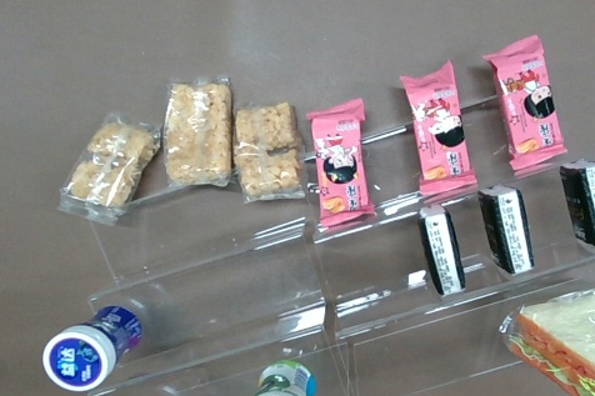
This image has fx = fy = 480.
Width-wise, the blue-lidded canister @ x=81, y=355 comes in at 0.05 metres.
Based on the photo, the length of the blue-lidded canister @ x=81, y=355 is estimated at 0.09 metres.
